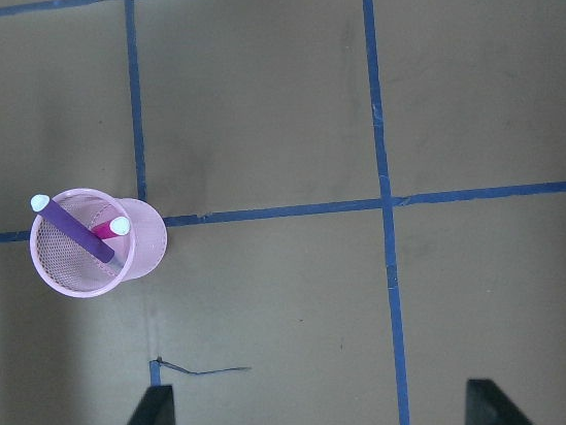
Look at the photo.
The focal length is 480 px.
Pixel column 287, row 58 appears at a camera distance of 48.7 cm.
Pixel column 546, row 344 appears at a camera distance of 46.2 cm.
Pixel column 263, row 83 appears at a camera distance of 48.8 cm.
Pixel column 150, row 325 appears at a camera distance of 48.9 cm.
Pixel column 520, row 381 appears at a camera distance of 46.3 cm.
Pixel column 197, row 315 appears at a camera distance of 48.6 cm.
